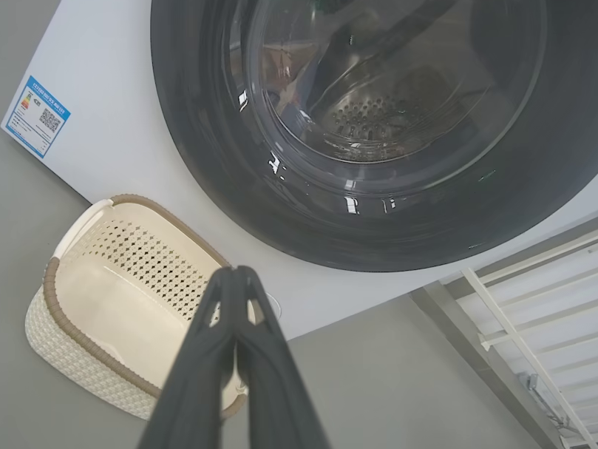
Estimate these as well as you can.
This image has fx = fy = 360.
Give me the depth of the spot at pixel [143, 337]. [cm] Its depth is about 48.6cm.
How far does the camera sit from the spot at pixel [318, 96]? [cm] Its depth is about 40.2cm.
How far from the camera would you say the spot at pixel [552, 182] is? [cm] 38.0cm, roughly.
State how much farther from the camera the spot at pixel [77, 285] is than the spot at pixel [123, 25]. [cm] 9.8cm, approximately.
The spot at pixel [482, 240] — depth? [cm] Estimated at 42.3cm.
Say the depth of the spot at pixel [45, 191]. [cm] I'd estimate 46.1cm.
